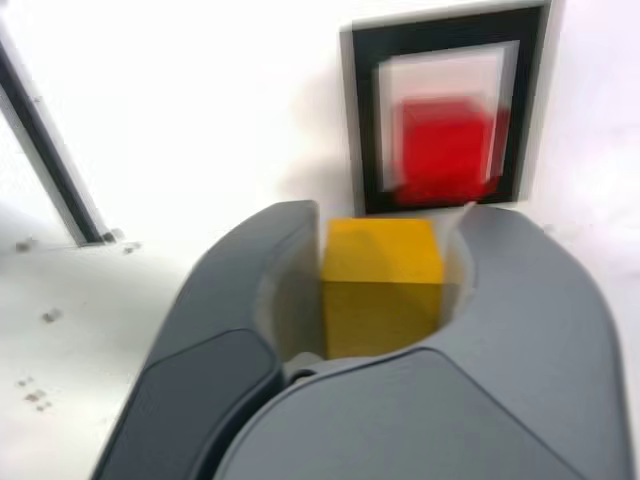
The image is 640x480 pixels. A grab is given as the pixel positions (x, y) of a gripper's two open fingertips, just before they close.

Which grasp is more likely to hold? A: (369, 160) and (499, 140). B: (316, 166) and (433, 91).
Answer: A

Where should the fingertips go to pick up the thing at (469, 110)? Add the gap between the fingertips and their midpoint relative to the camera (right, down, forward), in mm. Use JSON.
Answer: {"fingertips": [[382, 181], [503, 106]], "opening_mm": 71, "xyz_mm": [65, -50, 206]}

